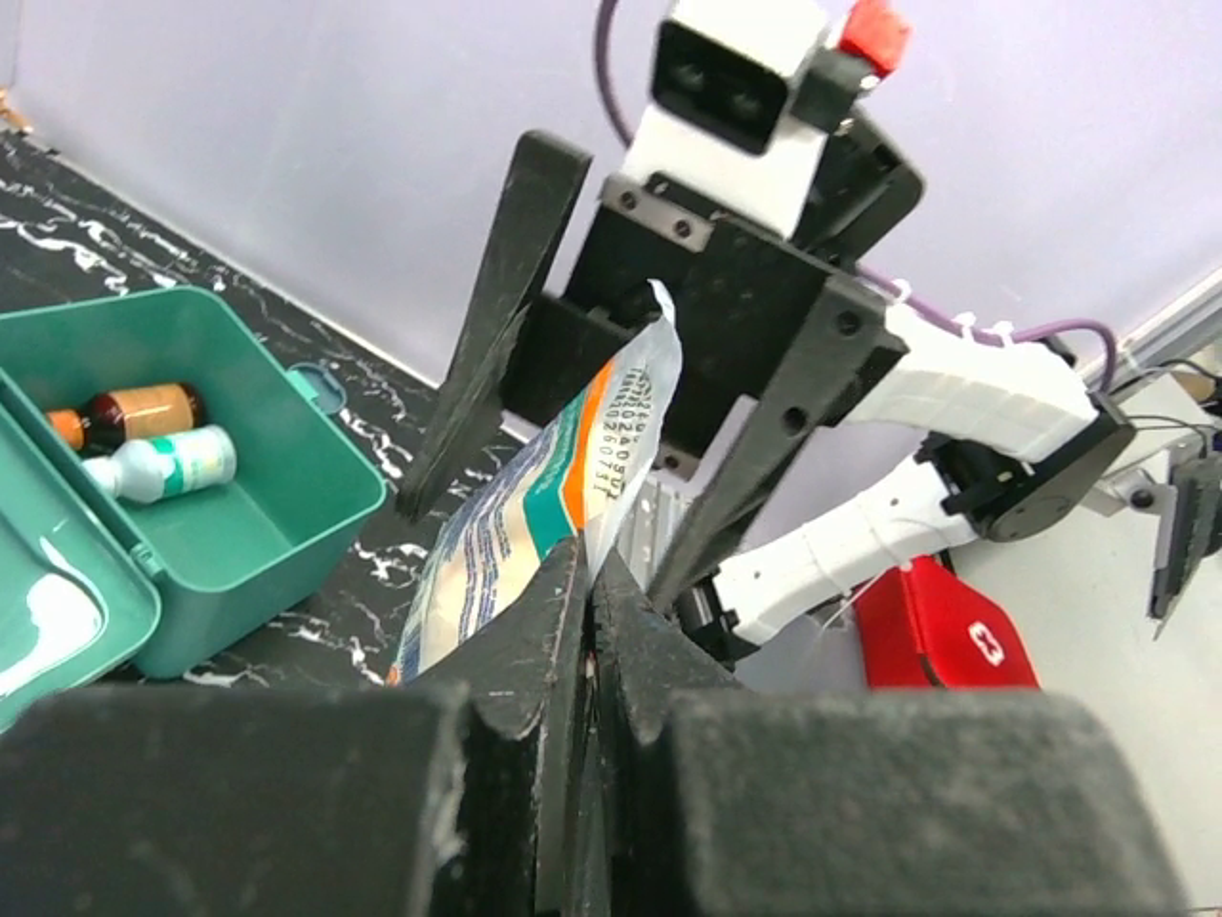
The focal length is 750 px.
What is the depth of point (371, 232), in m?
0.762
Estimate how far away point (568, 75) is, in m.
0.656
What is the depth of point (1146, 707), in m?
1.412
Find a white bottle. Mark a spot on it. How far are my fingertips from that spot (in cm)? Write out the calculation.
Where the fingertips would meet: pixel (588, 559), depth: about 14.9 cm
White bottle: pixel (163, 467), depth: about 51.8 cm
Ahead = object depth - fingertip depth = 51.8 - 14.9 = 36.9 cm
Right of the fingertips: about -30.1 cm
Down from the fingertips: about -1.6 cm
Total distance = sqrt(ahead^2 + right^2 + down^2) = sqrt(36.9^2 + (-30.1)^2 + (-1.6)^2) = 47.6 cm
